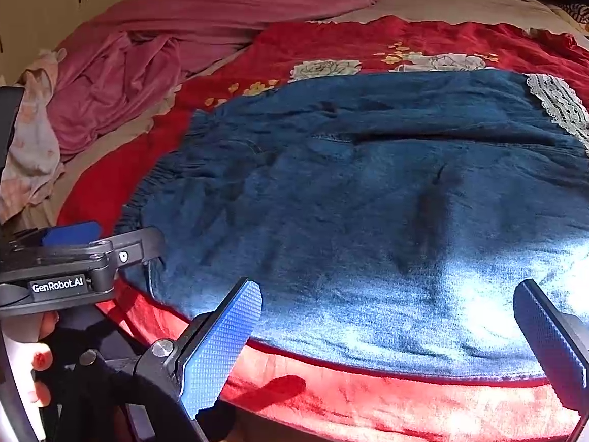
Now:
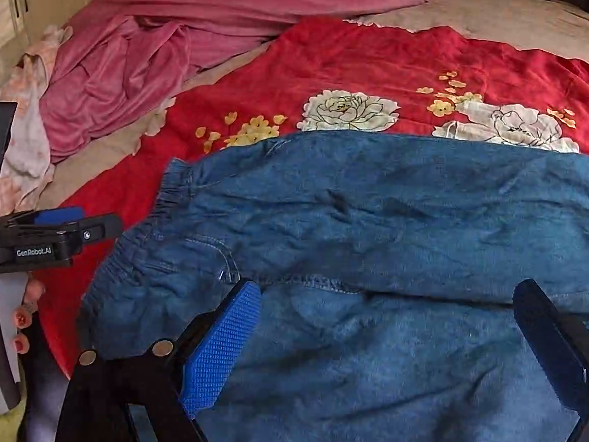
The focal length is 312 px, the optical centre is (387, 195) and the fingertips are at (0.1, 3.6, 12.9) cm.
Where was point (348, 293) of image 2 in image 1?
[343, 140]
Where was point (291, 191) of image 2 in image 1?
[294, 106]
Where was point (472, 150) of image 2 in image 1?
[416, 74]
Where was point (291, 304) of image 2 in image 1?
[306, 146]
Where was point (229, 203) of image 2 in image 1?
[250, 119]
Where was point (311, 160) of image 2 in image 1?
[305, 91]
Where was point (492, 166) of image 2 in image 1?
[431, 79]
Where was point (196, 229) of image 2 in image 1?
[227, 135]
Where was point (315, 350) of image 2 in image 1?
[326, 168]
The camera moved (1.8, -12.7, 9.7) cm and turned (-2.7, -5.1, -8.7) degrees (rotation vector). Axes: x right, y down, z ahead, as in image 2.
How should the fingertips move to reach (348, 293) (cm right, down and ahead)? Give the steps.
In image 1: (343, 140)
Lens distortion: small
Without the rotation = (343, 140) rotated by (2.7, 5.1, 8.7) degrees = (381, 121)
Disparity in y = 121 − 293 = -172 px
Pixels from centre = 121 − 195 = -74 px
Depth = (focal length × move down − pixels from centre × move ahead) / disparity = (312 × (-12.7) − (-74) × 9.7) / (-172) = (-3962.4 − (-717.8)) / (-172) = -3244.6 / (-172) = 18.9 cm
Right of the camera ≈ -2.5 cm
Down from the camera ≈ 6.2 cm
From the fingertips = (right, down, depth) − fingertips = (-2.5, 6.2, 18.9) − (0.1, 3.6, 12.9) = (-2.6, 2.6, 6.0) cm
If I closed now, would that point be between the fingertips? no
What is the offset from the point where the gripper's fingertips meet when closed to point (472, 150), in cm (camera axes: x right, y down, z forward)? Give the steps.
In image 1: (416, 74)
Lens distortion: too large to triangulate
Estimated depth ≈ 28.4 cm
Right of the camera ≈ 8.0 cm
Down from the camera ≈ -4.2 cm
From the fingertips = (right, down, depth) − fingertips = (8.0, -4.2, 28.4) − (0.1, 3.6, 12.9) = (7.9, -7.8, 15.5) cm
If I closed now, would that point be between the fingertips? no
